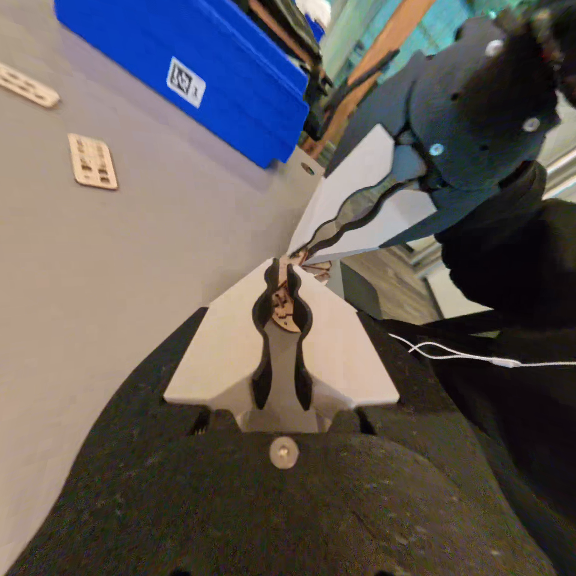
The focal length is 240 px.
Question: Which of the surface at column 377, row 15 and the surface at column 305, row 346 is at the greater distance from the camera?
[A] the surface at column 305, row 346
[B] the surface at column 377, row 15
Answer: B

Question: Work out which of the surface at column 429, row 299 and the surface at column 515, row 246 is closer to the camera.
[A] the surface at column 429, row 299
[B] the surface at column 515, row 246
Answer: B

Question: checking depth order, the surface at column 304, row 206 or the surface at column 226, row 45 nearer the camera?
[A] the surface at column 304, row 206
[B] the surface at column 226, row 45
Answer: B

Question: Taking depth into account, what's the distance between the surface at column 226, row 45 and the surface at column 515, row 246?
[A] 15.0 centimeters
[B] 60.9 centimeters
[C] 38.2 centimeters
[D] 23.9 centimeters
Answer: C

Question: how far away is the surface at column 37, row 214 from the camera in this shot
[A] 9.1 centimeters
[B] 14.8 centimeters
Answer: B

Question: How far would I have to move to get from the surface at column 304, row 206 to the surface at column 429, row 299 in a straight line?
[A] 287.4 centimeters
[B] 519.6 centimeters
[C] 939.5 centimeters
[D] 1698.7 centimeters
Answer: A

